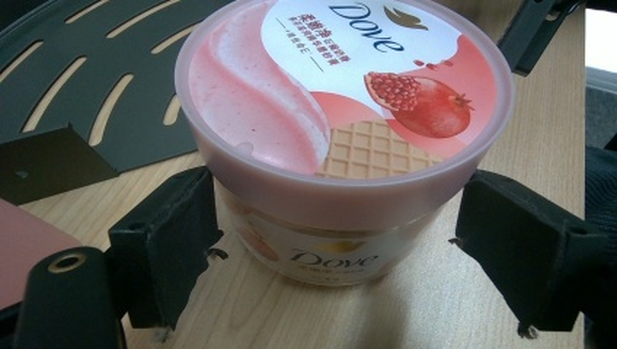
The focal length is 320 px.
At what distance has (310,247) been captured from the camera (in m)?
0.08

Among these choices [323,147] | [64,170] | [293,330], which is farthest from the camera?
[64,170]

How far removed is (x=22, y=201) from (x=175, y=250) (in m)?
0.14

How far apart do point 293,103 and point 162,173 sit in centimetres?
11.4

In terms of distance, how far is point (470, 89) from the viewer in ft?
0.25

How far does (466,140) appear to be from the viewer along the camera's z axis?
0.07 m

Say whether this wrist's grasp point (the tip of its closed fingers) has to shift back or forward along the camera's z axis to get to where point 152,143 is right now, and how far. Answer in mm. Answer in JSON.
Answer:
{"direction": "forward", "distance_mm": 57}

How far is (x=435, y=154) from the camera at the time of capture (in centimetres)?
6.6

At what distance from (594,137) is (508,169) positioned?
88.0cm

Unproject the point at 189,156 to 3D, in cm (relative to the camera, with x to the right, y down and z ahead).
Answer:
(-6.2, -1.0, 16.6)

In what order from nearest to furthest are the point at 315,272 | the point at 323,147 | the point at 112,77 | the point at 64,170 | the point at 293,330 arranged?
the point at 323,147, the point at 315,272, the point at 293,330, the point at 64,170, the point at 112,77

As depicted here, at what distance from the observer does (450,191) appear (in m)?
0.07

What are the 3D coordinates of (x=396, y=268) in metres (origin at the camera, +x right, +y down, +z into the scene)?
(0.038, 0.040, 0.135)

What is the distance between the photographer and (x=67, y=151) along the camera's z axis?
0.456 ft

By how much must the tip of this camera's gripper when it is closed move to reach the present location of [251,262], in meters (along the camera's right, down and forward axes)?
(-0.035, 0.031, 0.024)

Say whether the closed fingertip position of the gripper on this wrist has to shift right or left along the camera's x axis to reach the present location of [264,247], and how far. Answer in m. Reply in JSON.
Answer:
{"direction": "left", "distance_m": 0.023}

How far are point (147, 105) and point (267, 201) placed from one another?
0.489ft

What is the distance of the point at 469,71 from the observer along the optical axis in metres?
0.08

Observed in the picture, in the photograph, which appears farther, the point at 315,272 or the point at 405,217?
the point at 315,272

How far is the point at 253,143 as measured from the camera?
0.07 m

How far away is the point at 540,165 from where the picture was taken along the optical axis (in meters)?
0.16

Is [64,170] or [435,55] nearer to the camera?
[435,55]

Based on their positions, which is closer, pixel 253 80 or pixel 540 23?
pixel 253 80

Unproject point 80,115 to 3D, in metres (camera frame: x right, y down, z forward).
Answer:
(-0.133, -0.035, 0.183)

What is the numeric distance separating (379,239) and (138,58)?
0.665 feet

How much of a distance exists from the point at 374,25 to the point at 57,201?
16.7cm

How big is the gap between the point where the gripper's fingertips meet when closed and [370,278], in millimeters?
37
